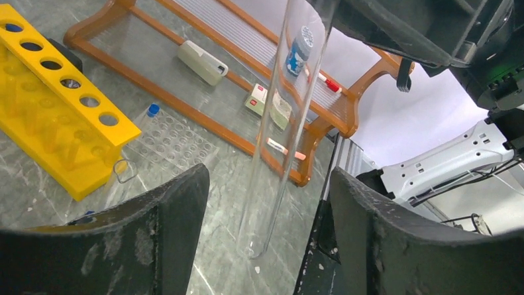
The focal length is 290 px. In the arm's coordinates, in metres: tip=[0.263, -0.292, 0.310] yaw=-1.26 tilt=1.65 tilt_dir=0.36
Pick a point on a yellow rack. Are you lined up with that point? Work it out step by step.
Yellow rack: pixel (63, 122)
Where the gripper would land if lowered vertically: below the image
Error right in the image ≈ -0.161 m
Error up in the image ≈ 0.184 m
Image right, in the arm's axes = (cos(yaw), sin(yaw)) = (cos(-1.26), sin(-1.26)) = (0.306, -0.952)
Image up, in the arm's axes = (-sin(yaw), cos(yaw)) = (0.952, 0.306)
Move = error right × image right + error up × image up = -0.161 × (0.306, -0.952) + 0.184 × (0.952, 0.306) = (0.126, 0.210) m
Goal = tip + move = (0.263, -0.292) + (0.126, 0.210) = (0.389, -0.082) m
Length of the move = √(0.126² + 0.210²) = 0.245 m
Lined up (within 0.02 m)? 0.245 ≥ 0.02, so no
